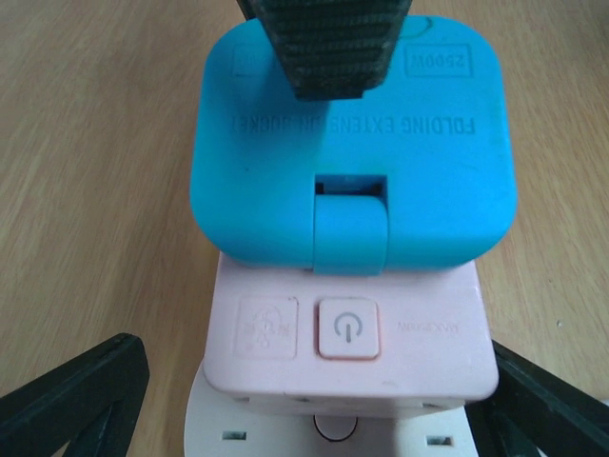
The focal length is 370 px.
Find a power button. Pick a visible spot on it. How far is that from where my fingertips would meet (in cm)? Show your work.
Where the fingertips would meet: at (303, 357), depth ≈ 9.5 cm
Power button: at (347, 319), depth ≈ 7.6 cm
Ahead = object depth − fingertip depth = 7.6 − 9.5 = -1.9 cm
Right of the fingertips ≈ 0.9 cm
Down from the fingertips ≈ -1.5 cm
Total distance = √(ahead² + right² + down²) = √((-1.9)² + 0.9² + (-1.5)²) = 2.6 cm
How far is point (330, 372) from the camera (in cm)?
7.3
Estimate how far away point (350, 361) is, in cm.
7.3
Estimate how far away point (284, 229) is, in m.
0.069
